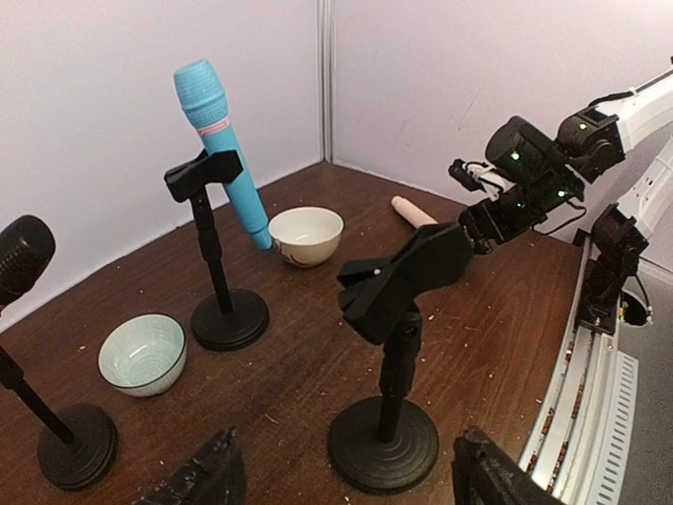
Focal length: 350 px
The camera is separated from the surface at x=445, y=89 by 719 millimeters.
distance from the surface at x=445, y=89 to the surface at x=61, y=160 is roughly 791 millimeters
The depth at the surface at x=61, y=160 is 455 millimeters.
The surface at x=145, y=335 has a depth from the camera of 385 millimeters.
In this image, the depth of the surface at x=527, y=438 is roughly 318 millimeters.
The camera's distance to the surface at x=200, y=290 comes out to 517 millimeters.
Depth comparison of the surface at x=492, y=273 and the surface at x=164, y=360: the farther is the surface at x=492, y=273.
